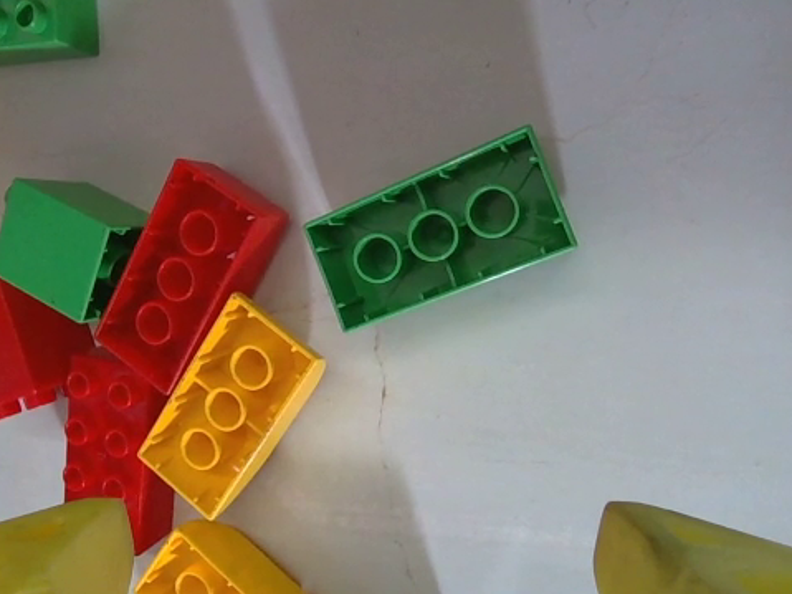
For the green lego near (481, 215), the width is 3.1 centimeters.
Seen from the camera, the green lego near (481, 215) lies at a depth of 16.4 centimeters.
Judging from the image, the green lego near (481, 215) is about 6.3 centimeters long.
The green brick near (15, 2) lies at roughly 20.2 centimeters from the camera.
